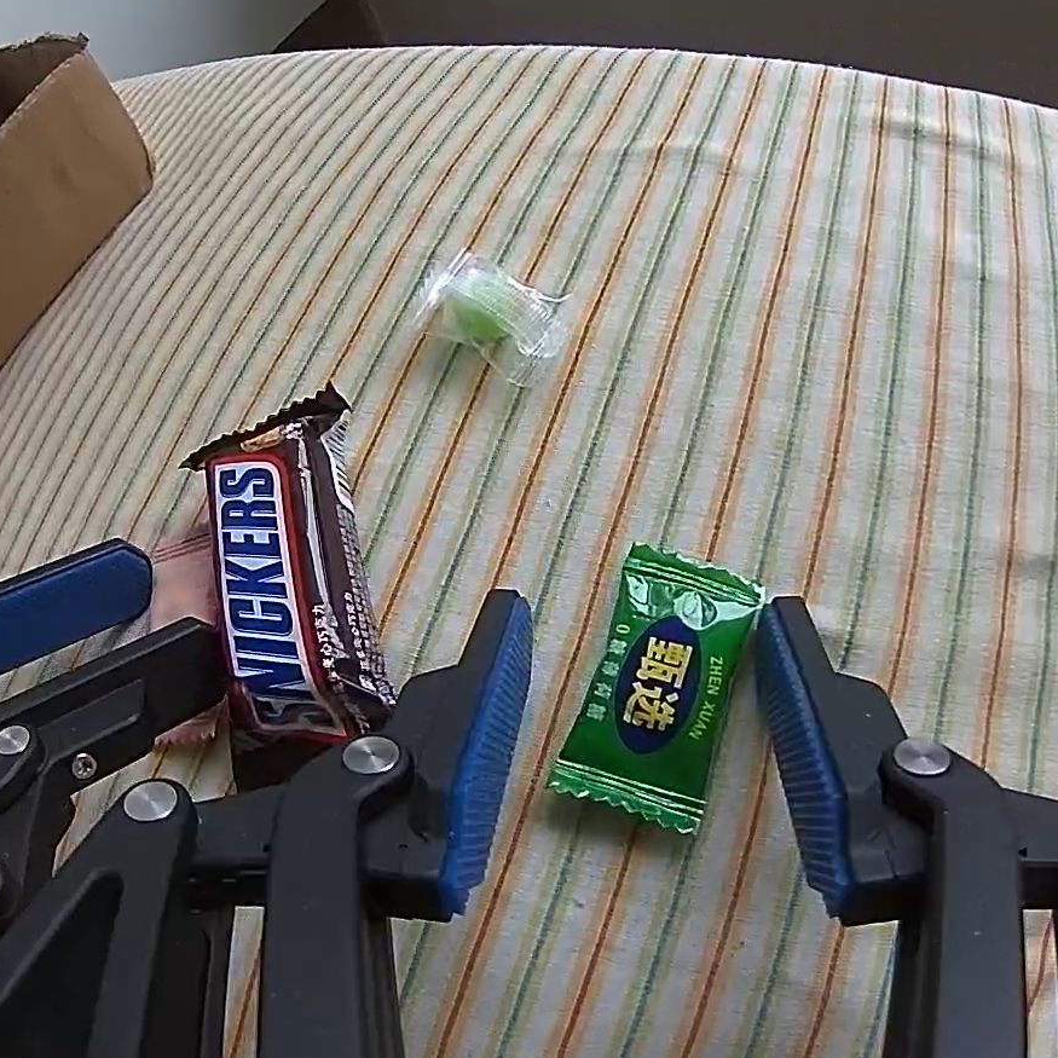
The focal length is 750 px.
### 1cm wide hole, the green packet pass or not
no

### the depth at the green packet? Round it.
The green packet sits about 11cm away.

